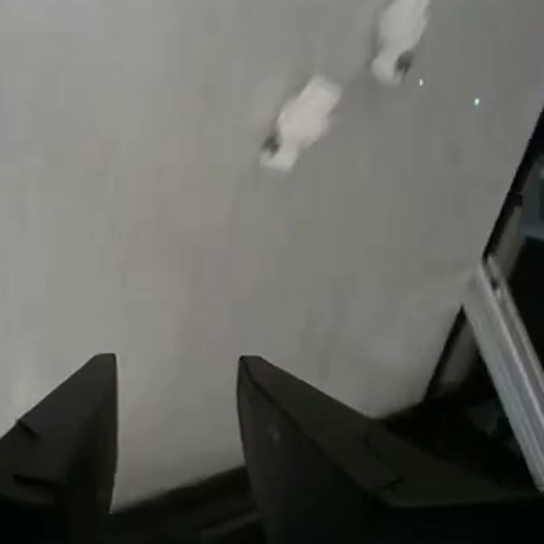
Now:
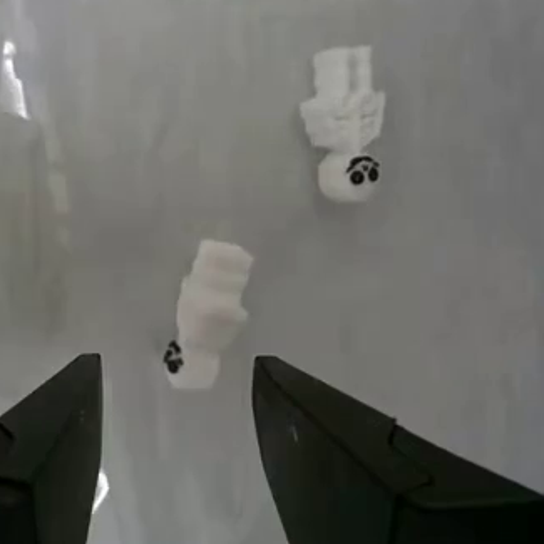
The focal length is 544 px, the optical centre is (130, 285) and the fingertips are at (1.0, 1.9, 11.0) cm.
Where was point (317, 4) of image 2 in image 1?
out of view
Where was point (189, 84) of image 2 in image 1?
out of view
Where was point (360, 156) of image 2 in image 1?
[404, 54]
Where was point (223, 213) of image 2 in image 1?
[316, 64]
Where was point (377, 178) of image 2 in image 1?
[410, 66]
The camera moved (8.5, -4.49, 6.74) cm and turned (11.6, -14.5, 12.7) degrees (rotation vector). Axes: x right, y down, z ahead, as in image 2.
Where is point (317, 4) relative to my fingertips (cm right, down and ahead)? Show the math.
In image 1: out of view, so can't triangulate
Depth ~ 12.5 cm
Right of the camera = (x - centre x) * depth / focal length = (317 - 130) * 12.5 / 544 = 4.3 cm
Down from the camera = (y - centre y) * depth / focal length = (4 - 285) * 12.5 / 544 = -6.5 cm
Offset = (right, down, depth) - fingertips = (4.3, -6.5, 12.5) - (1.0, 1.9, 11.0) = (3.3, -8.4, 1.5) cm
Between the fingers? no
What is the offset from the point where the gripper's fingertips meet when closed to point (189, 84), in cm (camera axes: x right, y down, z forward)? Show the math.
In image 1: out of view, so can't triangulate
Depth ~ 12.0 cm
Right of the camera = (x - centre x) * depth / focal length = (189 - 130) * 12.0 / 544 = 1.3 cm
Down from the camera = (y - centre y) * depth / focal length = (84 - 285) * 12.0 / 544 = -4.4 cm
Offset = (right, down, depth) - fingertips = (1.3, -4.4, 12.0) - (1.0, 1.9, 11.0) = (0.3, -6.3, 1.0) cm
Between the fingers? no
